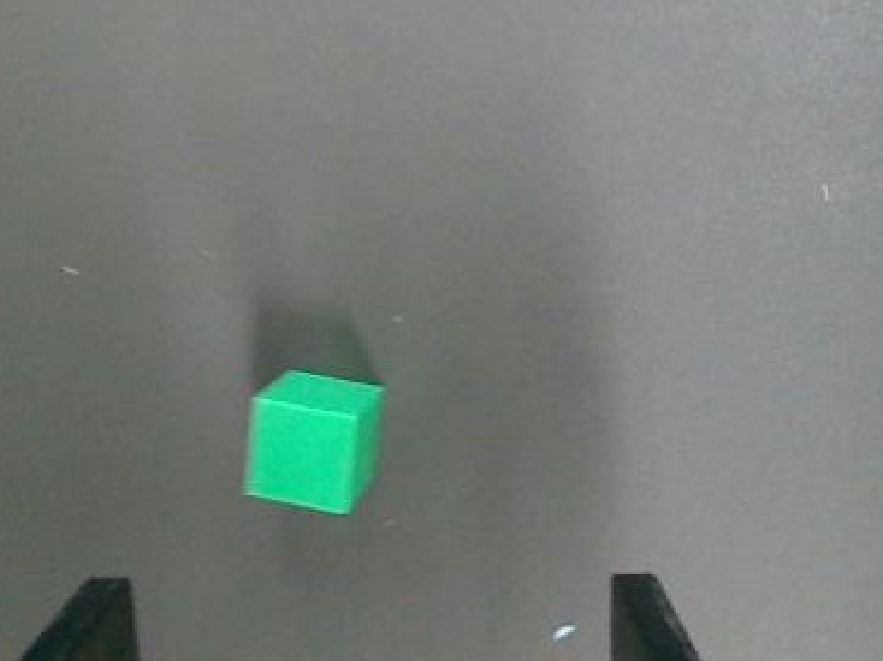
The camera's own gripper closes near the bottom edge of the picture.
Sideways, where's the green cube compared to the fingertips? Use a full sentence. Compared with the fingertips, the green cube sits off to the side by 1.2 inches to the left.
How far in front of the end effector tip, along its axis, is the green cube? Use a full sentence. The forward distance from the fingertips along the gripper's axis to the green cube is 5.5 inches.
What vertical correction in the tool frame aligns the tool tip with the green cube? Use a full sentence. In the eye-in-hand camera, the up/down gap between the gripper's aim and the green cube is 0.4 inches up.
